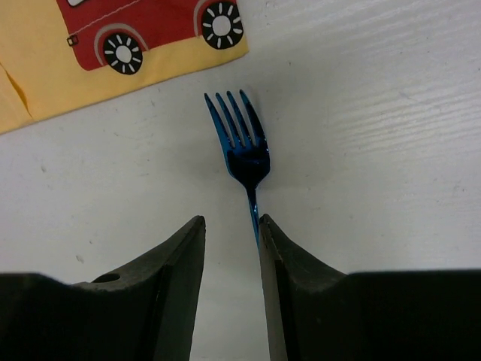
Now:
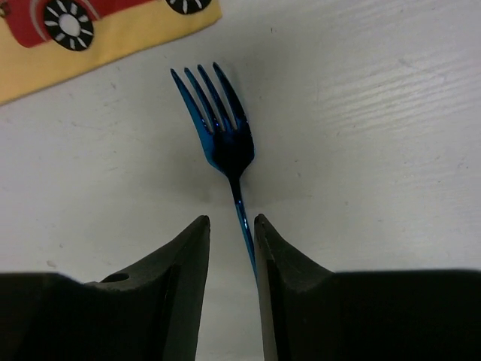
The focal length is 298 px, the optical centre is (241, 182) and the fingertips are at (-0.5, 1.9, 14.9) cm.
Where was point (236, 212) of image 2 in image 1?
[251, 219]
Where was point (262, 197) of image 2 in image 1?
[275, 207]
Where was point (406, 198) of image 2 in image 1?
[406, 215]
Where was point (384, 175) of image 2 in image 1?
[386, 193]
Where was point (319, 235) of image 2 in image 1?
[326, 245]
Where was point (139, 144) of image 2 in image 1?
[169, 154]
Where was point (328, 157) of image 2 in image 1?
[336, 174]
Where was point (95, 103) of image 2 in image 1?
[135, 117]
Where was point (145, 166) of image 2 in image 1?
[173, 174]
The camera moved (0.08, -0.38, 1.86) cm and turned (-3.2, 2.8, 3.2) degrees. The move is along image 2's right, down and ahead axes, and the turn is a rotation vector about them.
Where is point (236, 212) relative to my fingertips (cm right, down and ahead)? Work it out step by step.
In image 1: (251, 219)
Lens distortion: small, but there's too little parallax to triangulate reliably
Estimated depth ≈ 16.5 cm
Right of the camera = (x − centre x) × depth / focal length = (236 − 241) × 16.5 / 298 = -0.3 cm
Down from the camera = (y − centre y) × depth / focal length = (212 − 182) × 16.5 / 298 = 1.7 cm
Offset = (right, down, depth) − fingertips = (-0.3, 1.7, 16.5) − (-0.5, 1.9, 14.9) = (0.2, -0.2, 1.6) cm
Would the fingertips close on that exact spot? maybe
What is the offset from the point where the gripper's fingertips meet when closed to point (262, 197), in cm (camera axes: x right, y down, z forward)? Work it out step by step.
In image 1: (275, 207)
Lens distortion: small
Corrected for the turn = (275, 207) rotated by (3.2, -2.8, -3.2) degrees = (261, 189)
Disparity in y = 189 − 197 = -8 px, too small to triangulate
Estimated depth ≈ 15.7 cm
Right of the camera = (x − centre x) × depth / focal length = (262 − 241) × 15.7 / 298 = 1.1 cm
Down from the camera = (y − centre y) × depth / focal length = (197 − 182) × 15.7 / 298 = 0.8 cm
Offset = (right, down, depth) − fingertips = (1.1, 0.8, 15.7) − (-0.5, 1.9, 14.9) = (1.6, -1.1, 0.8) cm
Would the fingertips close on that exact spot? maybe
